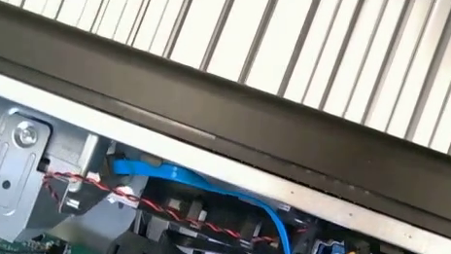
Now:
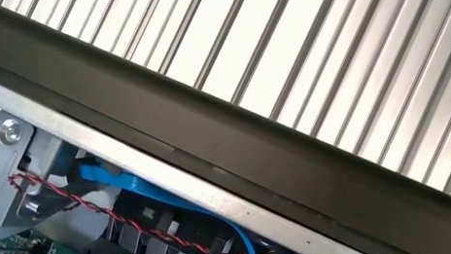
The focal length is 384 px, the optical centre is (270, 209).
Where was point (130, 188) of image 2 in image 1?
[171, 177]
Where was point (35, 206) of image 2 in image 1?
[76, 203]
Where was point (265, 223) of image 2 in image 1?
[309, 200]
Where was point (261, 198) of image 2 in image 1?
[303, 177]
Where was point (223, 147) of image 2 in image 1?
[262, 132]
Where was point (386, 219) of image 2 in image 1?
[420, 188]
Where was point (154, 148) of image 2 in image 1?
[194, 137]
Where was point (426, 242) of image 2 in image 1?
out of view
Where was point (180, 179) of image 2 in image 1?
[223, 165]
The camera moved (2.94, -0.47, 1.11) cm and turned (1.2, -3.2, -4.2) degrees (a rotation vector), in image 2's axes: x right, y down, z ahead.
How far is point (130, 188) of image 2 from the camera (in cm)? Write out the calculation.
Same point in image 1: (171, 177)
Lens distortion: small
With the camera's turn undone = (171, 177) rotated by (-1.2, 3.2, 4.2) degrees = (196, 179)
Shift in x = 196 - 130 = 66 px
Pixels from centre = 196 - 270 = -74 px
Depth = (focal length * move right - pixels from centre * move ahead) / shift = (384 * 2.94 - (-74) * 1.11) / 66 = (1128.96 - (-82.14)) / 66 = 1211.1 / 66 = 18.3 cm
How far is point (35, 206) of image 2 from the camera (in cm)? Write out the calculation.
Same point in image 1: (76, 203)
Lens distortion: small
With the camera's turn undone = (76, 203) rotated by (-1.2, 3.2, 4.2) degrees = (103, 198)
Shift in x = 103 - 35 = 68 px
Pixels from centre = 103 - 270 = -167 px
Depth = (focal length * move right - pixels from centre * move ahead) / shift = (384 * 2.94 - (-167) * 1.11) / 68 = (1128.96 - (-185.37)) / 68 = 1314.33 / 68 = 19.3 cm
